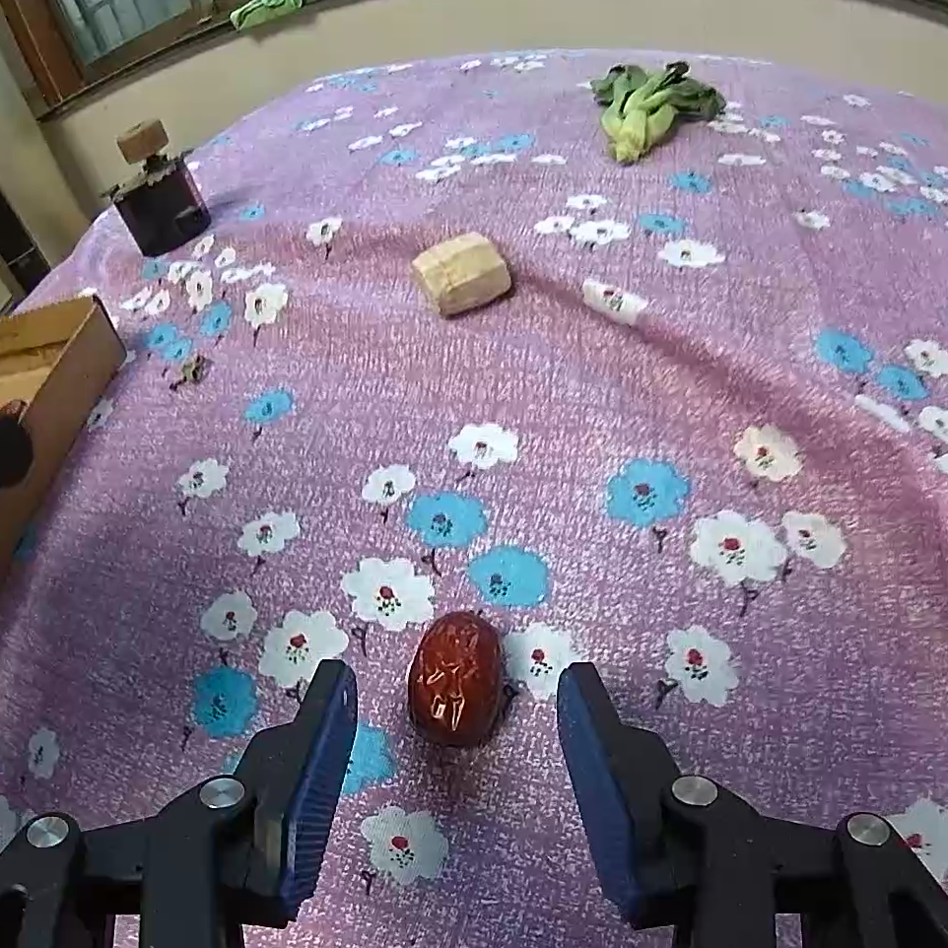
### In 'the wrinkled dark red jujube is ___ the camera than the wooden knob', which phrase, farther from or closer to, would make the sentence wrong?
farther from

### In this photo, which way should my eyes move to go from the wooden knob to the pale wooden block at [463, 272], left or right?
right

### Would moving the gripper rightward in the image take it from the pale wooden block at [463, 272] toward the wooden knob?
no

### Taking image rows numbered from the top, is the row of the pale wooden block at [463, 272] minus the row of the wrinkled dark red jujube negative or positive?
negative

